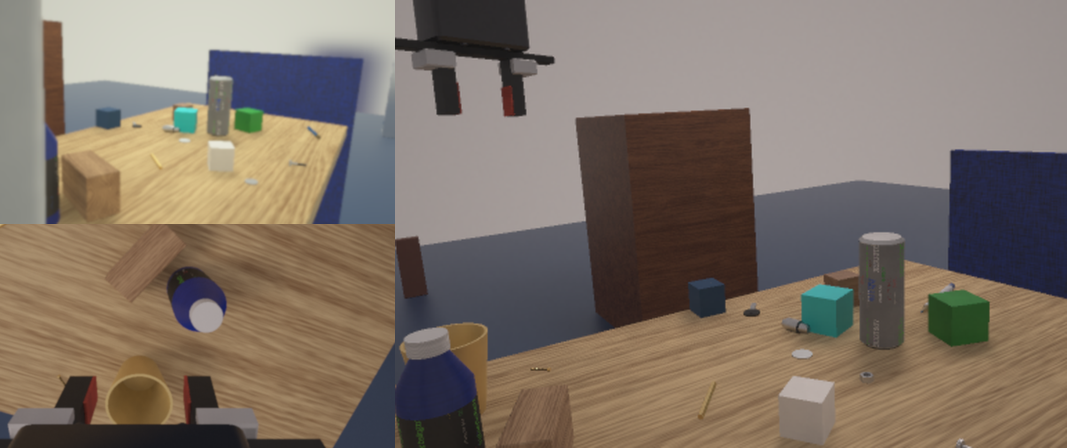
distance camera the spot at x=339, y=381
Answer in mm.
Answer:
540 mm
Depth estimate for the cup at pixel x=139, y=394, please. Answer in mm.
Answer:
485 mm
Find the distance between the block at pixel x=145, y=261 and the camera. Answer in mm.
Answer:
382 mm
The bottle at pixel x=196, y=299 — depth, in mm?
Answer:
343 mm
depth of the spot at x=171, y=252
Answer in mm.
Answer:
384 mm
